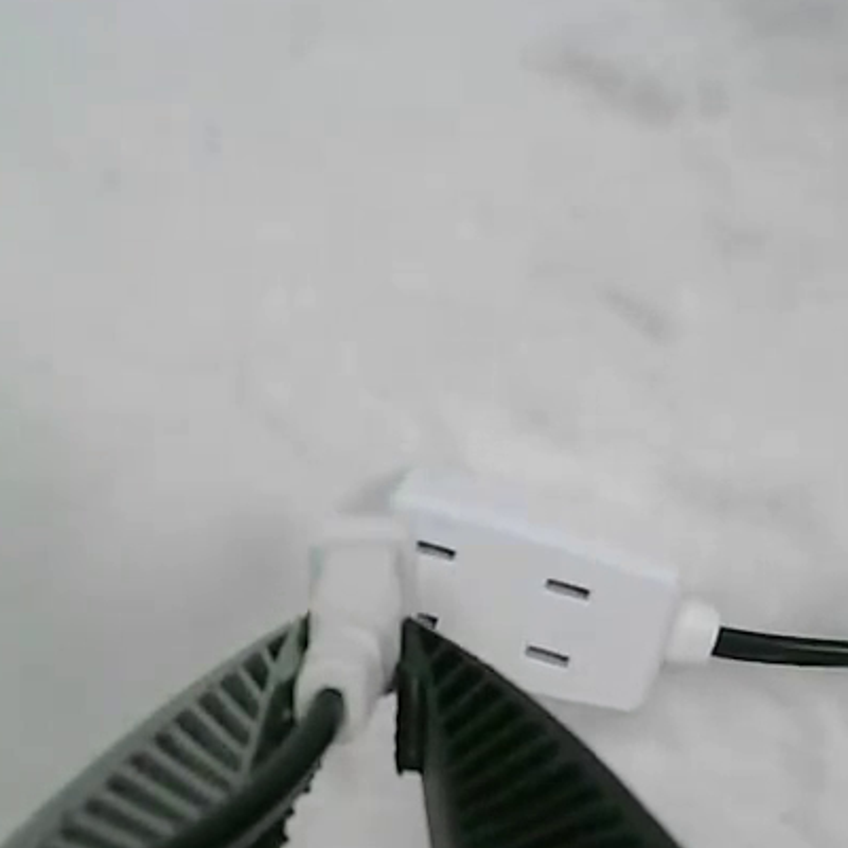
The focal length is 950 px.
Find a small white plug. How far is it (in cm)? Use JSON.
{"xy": [352, 645], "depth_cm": 12.3}
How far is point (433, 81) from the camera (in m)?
0.16
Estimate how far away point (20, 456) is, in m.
0.20
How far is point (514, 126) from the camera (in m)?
0.16
